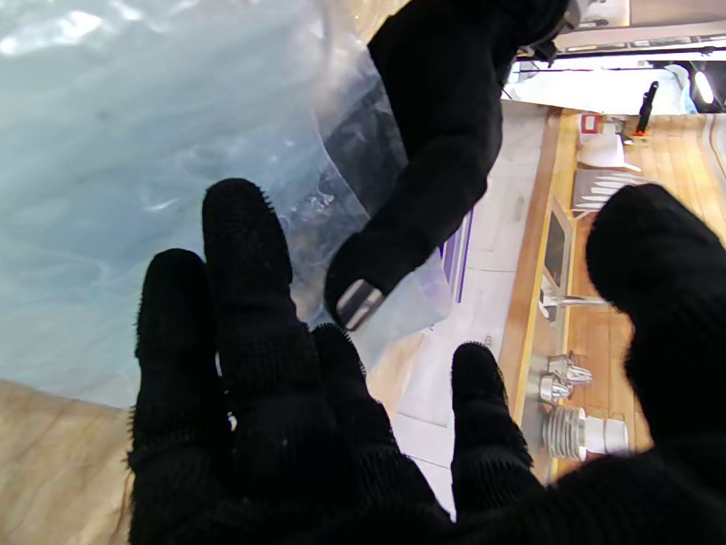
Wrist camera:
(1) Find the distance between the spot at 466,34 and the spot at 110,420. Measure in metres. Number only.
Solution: 0.205
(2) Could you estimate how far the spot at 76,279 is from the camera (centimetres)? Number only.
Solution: 15.0
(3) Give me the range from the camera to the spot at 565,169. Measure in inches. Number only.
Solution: 34.1
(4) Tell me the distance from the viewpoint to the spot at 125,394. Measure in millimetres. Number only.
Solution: 179
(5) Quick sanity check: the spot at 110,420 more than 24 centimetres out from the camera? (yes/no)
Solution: no
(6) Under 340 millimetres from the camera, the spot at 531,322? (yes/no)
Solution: no
